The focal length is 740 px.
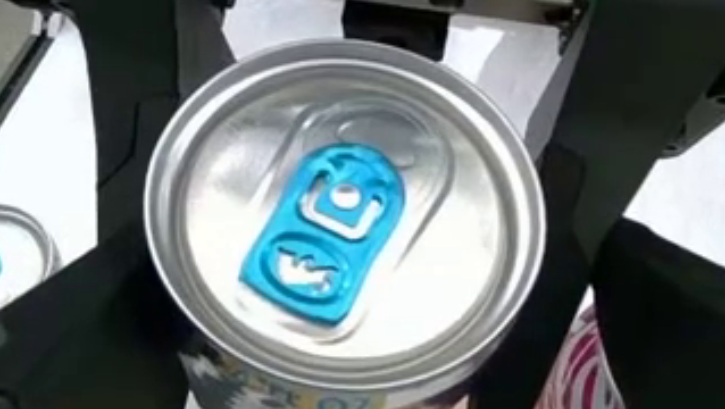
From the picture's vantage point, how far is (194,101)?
9.1 cm

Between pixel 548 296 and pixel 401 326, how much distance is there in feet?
0.12

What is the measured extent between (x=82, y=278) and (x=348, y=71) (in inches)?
1.65

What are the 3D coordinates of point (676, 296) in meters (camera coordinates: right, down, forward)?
(0.035, 0.010, 0.086)

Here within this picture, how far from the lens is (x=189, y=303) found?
84 mm

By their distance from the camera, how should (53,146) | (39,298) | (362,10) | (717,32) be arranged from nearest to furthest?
(39,298), (717,32), (362,10), (53,146)

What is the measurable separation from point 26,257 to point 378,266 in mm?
196

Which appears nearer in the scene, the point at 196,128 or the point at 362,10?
the point at 196,128

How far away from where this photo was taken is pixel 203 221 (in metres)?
0.09

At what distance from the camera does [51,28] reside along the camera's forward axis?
1.624 feet

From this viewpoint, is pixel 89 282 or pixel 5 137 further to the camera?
pixel 5 137

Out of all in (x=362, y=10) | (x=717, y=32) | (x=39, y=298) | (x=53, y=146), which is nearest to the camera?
(x=39, y=298)

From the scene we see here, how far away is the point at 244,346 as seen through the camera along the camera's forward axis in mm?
84

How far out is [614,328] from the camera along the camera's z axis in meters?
0.10

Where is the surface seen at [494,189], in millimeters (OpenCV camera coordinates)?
(17, -2, 96)

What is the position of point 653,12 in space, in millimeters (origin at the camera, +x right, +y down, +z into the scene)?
(41, -27, 103)

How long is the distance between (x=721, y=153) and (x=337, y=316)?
470 millimetres

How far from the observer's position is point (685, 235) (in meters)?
0.45

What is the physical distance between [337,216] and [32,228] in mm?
199

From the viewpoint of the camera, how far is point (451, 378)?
8.7 centimetres

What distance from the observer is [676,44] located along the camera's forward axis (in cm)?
10.4

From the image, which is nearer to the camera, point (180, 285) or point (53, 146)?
point (180, 285)

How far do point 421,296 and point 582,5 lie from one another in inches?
2.21
